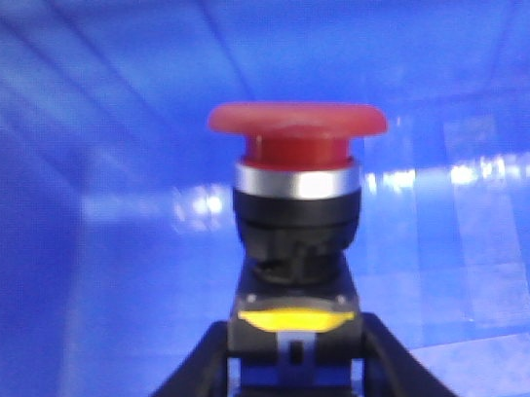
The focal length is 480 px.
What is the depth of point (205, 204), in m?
0.322
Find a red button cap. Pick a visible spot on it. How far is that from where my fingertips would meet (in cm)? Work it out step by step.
Where the fingertips would meet: pixel (297, 353), depth ≈ 11.7 cm
Red button cap: pixel (298, 136), depth ≈ 8.9 cm
Ahead = object depth − fingertip depth = 8.9 − 11.7 = -2.8 cm
Right of the fingertips ≈ -0.1 cm
Down from the fingertips ≈ -4.8 cm
Total distance = √(ahead² + right² + down²) = √((-2.8)² + (-0.1)² + (-4.8)²) = 5.6 cm
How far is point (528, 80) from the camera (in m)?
0.286
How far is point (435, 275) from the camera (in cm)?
28.2
